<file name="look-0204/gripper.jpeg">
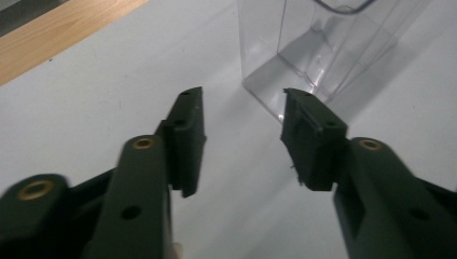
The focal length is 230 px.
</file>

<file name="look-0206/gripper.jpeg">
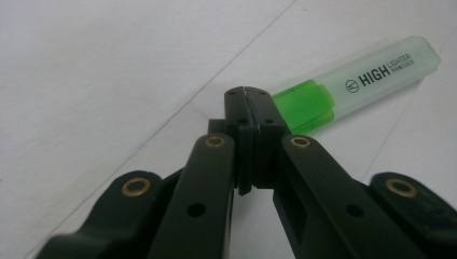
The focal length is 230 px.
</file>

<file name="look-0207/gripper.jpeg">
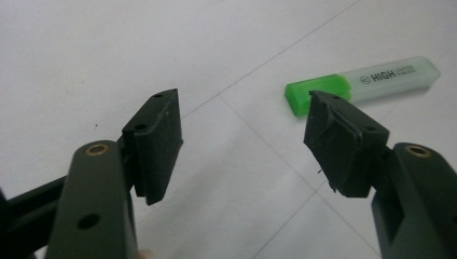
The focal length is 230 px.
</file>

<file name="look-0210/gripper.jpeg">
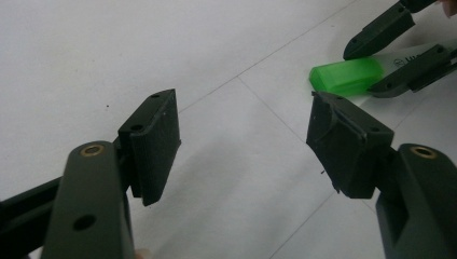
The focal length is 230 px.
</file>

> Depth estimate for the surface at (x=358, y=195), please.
8.3 cm
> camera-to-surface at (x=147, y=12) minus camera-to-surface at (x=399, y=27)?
4.1 cm
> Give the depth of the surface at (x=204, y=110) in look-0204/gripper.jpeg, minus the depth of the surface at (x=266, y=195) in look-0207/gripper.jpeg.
4.2 cm
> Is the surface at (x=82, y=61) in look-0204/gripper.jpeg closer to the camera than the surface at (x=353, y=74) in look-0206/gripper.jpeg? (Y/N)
N
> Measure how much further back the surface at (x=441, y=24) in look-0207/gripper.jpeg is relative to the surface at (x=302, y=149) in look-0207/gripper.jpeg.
7.3 cm
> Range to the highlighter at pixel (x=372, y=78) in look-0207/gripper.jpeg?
16.8 cm
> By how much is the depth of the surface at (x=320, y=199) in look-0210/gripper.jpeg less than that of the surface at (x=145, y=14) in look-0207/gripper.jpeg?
8.3 cm
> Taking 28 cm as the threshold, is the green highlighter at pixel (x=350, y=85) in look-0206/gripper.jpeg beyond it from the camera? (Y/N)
N
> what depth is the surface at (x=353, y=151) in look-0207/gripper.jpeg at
7.9 cm
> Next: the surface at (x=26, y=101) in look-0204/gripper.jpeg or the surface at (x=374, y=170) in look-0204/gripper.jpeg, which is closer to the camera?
the surface at (x=374, y=170) in look-0204/gripper.jpeg
